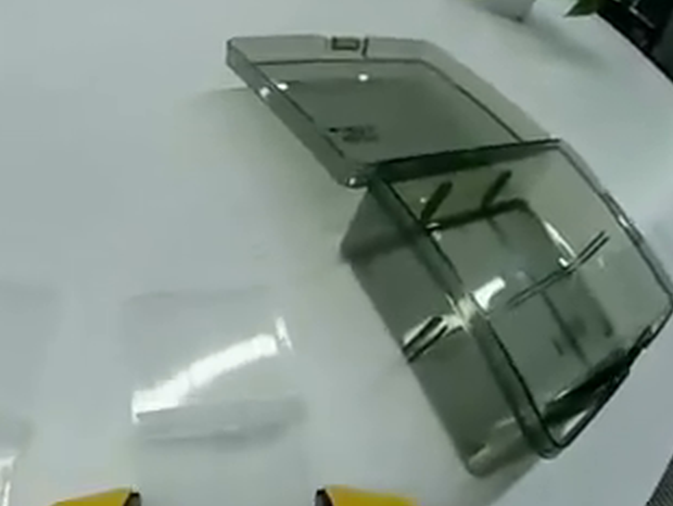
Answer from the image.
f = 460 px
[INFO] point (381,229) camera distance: 17cm
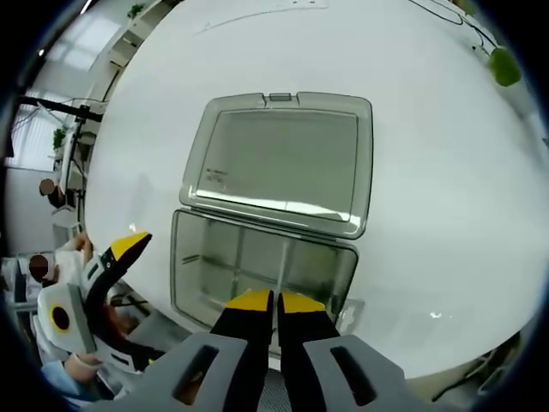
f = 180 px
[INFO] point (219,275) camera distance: 19cm
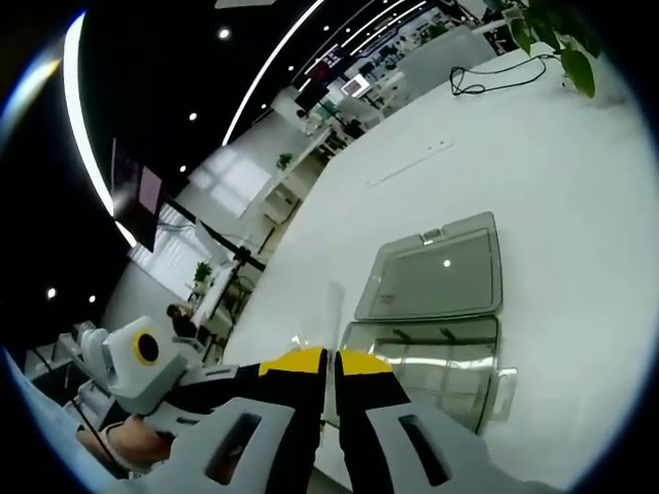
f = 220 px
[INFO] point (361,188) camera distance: 58cm
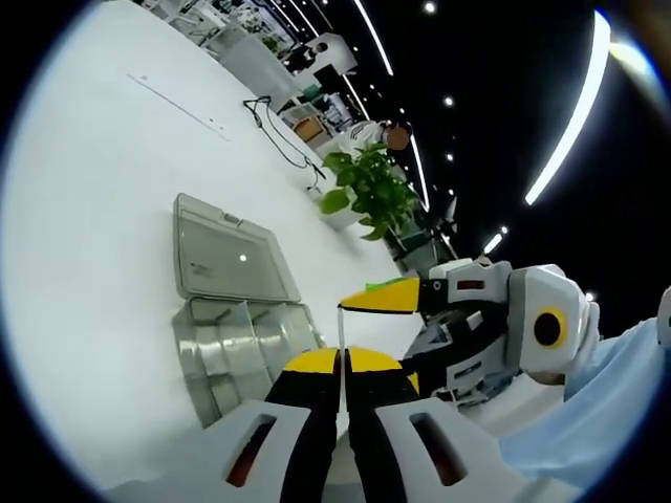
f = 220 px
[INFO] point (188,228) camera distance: 18cm
